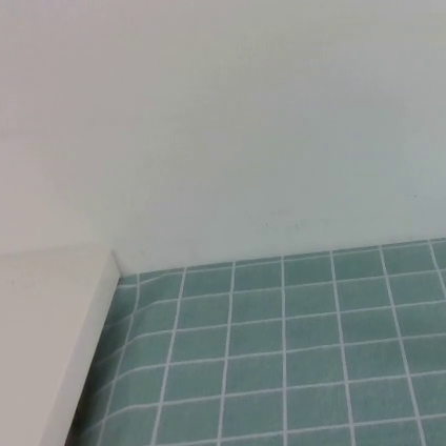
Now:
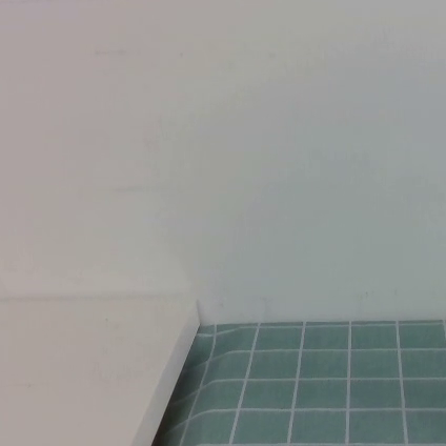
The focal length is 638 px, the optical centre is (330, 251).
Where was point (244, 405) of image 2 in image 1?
[173, 359]
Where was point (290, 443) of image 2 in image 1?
[225, 394]
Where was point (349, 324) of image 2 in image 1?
[281, 259]
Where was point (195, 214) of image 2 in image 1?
[94, 156]
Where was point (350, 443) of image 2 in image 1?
[288, 387]
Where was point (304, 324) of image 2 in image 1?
[234, 264]
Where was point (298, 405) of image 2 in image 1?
[231, 352]
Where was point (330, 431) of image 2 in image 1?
[267, 377]
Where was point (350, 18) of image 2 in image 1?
out of view
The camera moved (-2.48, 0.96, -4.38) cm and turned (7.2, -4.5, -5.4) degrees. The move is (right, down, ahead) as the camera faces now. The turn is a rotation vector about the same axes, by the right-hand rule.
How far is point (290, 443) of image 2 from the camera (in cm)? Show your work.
In image 1: (225, 394)
Lens distortion: small
With the camera's turn undone = (225, 394) rotated by (-7.2, 4.5, 5.4) degrees = (256, 470)
Shift in x = 256 − 290 = -34 px
Pixels from centre = 256 − 330 = -74 px
Depth = (focal length × move right − pixels from centre × move ahead) ÷ shift = (638 × (-2.48) − (-74) × (-4.38)) ÷ (-34) = (-1582.24 − 324.12) ÷ (-34) = -1906.36 ÷ (-34) = 56.1 cm
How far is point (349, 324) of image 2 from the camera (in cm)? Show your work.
In image 1: (281, 259)
Lens distortion: small
With the camera's turn undone = (281, 259) rotated by (-7.2, 4.5, 5.4) degrees = (327, 337)
Shift in x = 327 − 349 = -22 px
Pixels from centre = 327 − 330 = -3 px
Depth = (focal length × move right − pixels from centre × move ahead) ÷ shift = (638 × (-2.48) − (-3) × (-4.38)) ÷ (-22) = (-1582.24 − 13.14) ÷ (-22) = -1595.38 ÷ (-22) = 72.5 cm
